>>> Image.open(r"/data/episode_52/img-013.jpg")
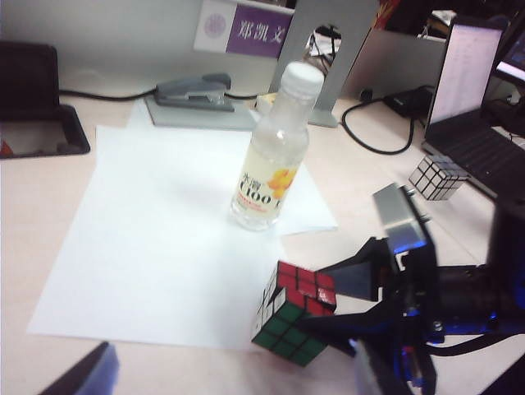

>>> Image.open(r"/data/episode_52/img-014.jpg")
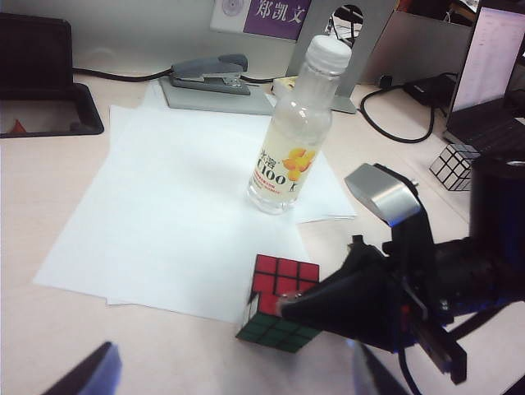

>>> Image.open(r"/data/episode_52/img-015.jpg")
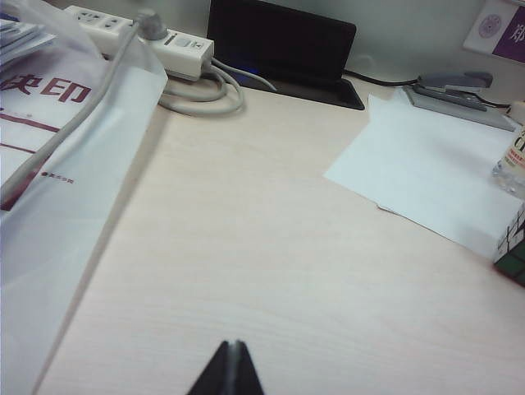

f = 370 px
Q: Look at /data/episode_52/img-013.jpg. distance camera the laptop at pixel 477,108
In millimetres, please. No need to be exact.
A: 983
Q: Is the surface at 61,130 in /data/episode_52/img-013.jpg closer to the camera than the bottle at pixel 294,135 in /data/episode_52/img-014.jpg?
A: no
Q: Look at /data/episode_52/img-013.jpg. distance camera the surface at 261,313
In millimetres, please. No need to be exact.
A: 336
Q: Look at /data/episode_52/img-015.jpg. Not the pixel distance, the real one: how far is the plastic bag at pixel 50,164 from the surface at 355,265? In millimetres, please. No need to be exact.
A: 243
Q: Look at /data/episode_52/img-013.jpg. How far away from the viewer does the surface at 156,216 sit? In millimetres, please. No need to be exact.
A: 434
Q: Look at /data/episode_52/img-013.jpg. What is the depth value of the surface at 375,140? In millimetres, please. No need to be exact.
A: 777
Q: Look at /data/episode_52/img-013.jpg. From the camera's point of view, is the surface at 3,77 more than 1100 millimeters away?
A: no
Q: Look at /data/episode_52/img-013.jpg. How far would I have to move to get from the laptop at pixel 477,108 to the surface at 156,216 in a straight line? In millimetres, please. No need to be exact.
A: 908
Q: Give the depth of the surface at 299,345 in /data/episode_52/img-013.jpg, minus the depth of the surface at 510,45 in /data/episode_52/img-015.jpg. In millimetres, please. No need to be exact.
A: -324
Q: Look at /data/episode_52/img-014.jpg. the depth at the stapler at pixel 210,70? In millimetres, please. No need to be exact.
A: 599
